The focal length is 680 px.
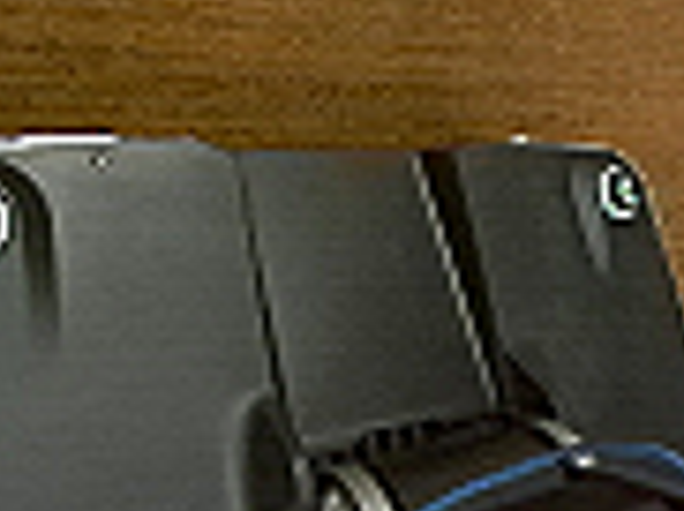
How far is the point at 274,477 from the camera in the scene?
1.482 ft

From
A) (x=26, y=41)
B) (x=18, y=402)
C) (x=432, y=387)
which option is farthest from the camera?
(x=26, y=41)

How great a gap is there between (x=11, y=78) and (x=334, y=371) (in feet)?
1.588

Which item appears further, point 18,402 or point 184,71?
point 184,71

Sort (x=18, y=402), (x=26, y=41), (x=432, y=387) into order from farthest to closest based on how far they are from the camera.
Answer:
(x=26, y=41) → (x=432, y=387) → (x=18, y=402)

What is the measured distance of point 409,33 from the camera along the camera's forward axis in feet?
2.807

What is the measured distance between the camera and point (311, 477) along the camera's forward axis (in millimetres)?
432

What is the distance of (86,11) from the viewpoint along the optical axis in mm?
791

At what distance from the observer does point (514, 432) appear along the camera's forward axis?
47.3 centimetres

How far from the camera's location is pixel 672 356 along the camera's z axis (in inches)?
25.11

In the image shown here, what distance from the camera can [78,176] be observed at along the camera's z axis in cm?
48.2

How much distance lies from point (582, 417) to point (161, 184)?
389 mm

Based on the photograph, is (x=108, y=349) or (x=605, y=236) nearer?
(x=108, y=349)

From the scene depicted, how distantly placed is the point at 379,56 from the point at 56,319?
1.565 ft

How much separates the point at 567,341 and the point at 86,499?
386mm

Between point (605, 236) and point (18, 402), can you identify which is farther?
point (605, 236)

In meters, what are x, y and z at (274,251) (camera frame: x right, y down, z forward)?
(-0.052, -0.003, 0.556)

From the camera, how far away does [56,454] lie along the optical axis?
1.448 ft

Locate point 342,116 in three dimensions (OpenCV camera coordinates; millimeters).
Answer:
(1, -151, 744)

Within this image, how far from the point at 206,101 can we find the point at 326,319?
35.1 cm

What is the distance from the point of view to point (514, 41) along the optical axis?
0.890 metres

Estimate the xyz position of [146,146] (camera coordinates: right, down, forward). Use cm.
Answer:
(-13.6, -7.7, 50.3)

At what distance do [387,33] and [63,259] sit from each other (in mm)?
515
